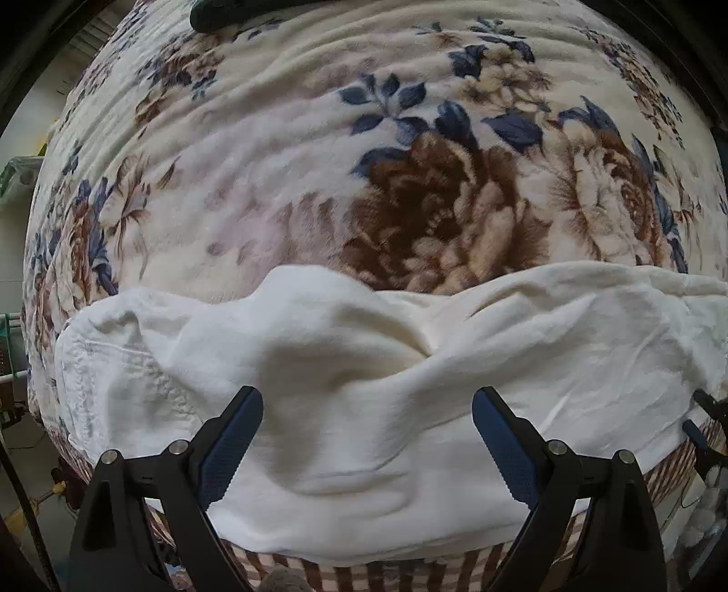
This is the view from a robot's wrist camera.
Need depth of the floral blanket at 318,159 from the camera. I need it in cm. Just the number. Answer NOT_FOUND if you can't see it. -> 16.3
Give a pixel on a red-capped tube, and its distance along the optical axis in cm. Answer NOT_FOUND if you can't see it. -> NOT_FOUND
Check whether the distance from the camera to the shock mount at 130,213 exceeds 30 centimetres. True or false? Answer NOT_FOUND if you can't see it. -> NOT_FOUND
